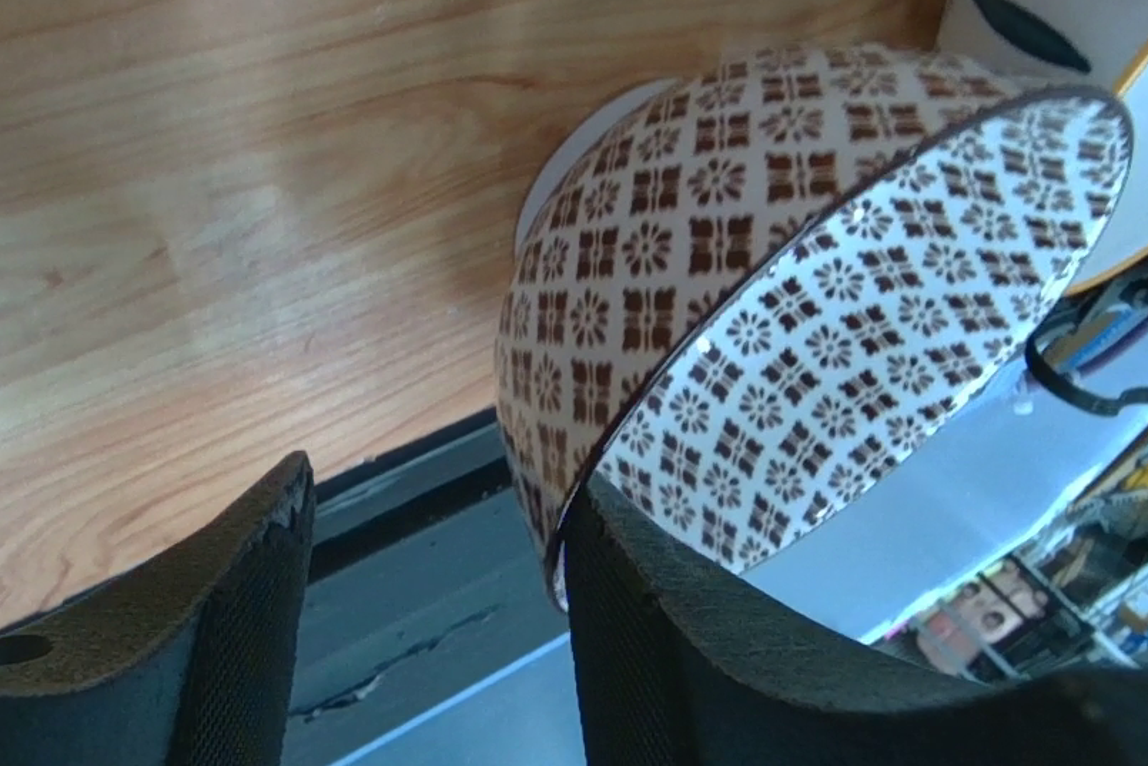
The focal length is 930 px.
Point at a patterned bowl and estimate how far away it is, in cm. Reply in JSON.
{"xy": [792, 361], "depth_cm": 19.2}
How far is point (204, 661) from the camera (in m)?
0.08
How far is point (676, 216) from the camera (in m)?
0.12
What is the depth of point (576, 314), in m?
0.13
